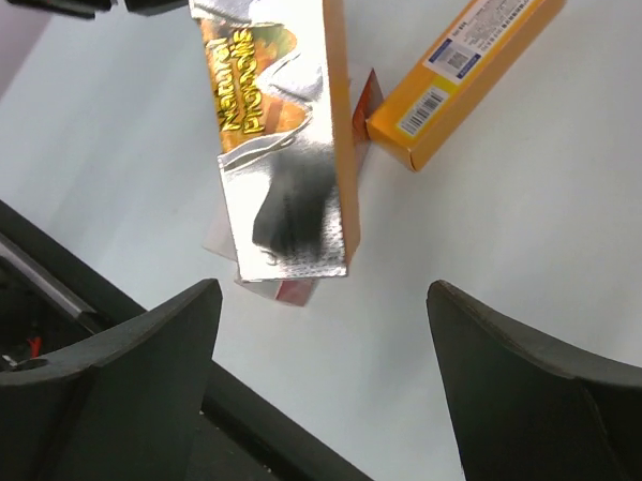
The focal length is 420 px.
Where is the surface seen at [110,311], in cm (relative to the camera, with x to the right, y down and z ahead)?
(-21.5, 7.2, 42.9)

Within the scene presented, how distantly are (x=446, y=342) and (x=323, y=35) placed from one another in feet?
0.366

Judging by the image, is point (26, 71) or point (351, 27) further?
point (26, 71)

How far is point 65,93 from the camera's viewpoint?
532 mm

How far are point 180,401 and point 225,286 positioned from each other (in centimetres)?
28.1

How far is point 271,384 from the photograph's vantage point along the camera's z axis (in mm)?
351

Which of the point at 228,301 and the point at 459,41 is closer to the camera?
the point at 459,41

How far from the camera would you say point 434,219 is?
0.337 meters

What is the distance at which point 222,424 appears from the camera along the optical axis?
357 millimetres

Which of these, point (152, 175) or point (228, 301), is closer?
point (228, 301)

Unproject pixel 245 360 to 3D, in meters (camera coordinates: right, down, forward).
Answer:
(-0.065, 0.104, 0.364)

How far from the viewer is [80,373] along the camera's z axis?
7.0cm

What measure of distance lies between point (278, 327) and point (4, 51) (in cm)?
57.0

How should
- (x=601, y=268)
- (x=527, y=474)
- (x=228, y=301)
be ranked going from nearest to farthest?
1. (x=527, y=474)
2. (x=601, y=268)
3. (x=228, y=301)

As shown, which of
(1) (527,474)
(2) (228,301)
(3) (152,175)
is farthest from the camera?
(3) (152,175)

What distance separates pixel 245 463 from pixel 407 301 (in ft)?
0.609

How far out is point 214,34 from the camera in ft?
0.503

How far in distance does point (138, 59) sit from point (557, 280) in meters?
0.503

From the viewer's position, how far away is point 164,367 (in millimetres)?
101

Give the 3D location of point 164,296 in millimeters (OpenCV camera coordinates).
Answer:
(-152, 54, 409)

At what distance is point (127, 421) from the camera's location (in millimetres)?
82

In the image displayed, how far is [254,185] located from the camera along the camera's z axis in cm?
16.8

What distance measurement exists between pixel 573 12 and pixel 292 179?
32.5 cm
